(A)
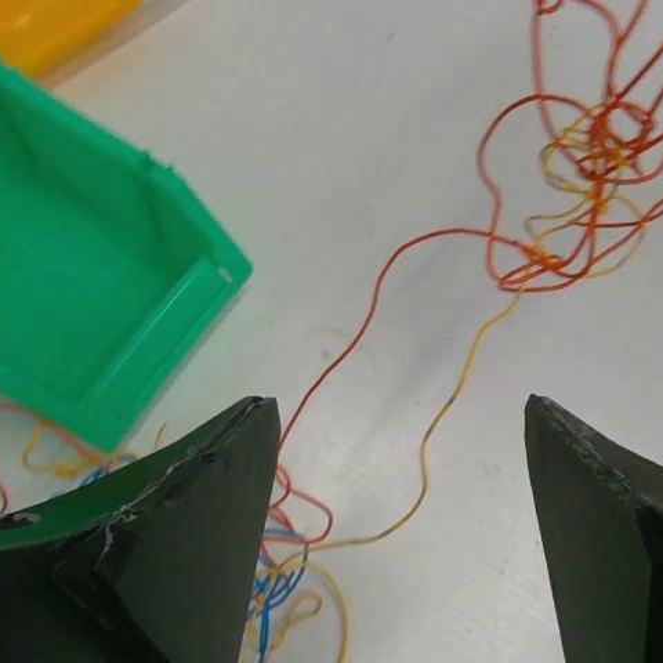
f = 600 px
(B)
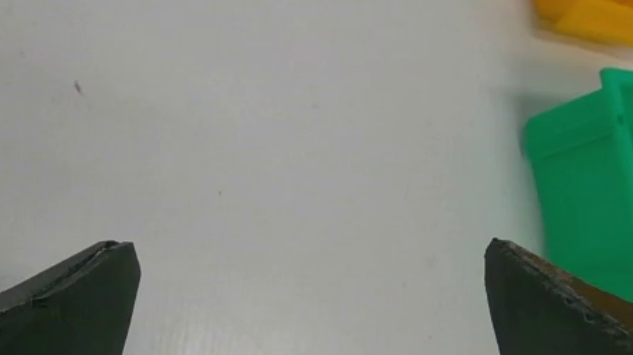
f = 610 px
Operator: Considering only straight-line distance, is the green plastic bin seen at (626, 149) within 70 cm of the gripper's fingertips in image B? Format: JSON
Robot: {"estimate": true}
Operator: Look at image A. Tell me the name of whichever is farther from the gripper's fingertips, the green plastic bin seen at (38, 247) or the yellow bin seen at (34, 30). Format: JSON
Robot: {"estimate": "yellow bin"}
